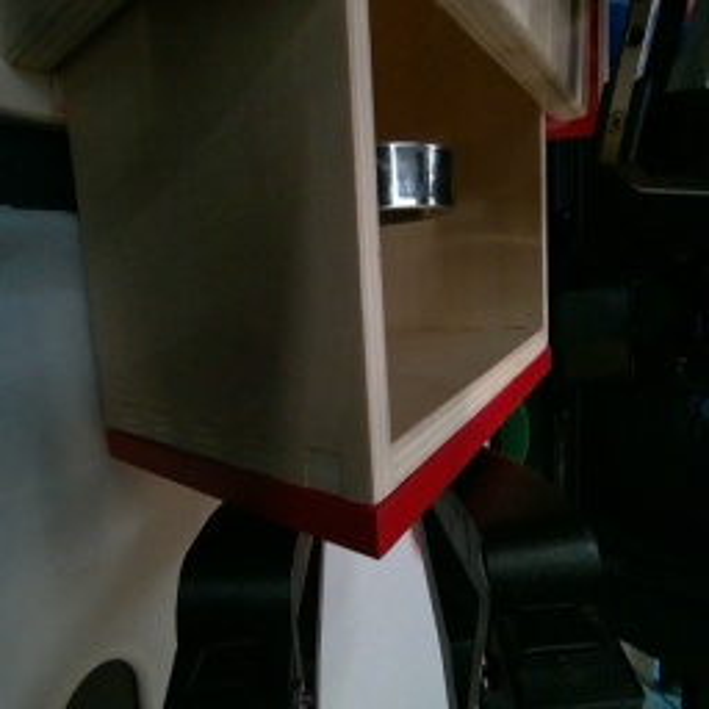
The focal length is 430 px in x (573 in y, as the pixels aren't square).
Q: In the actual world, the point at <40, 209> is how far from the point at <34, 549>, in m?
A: Roughly 0.063 metres.
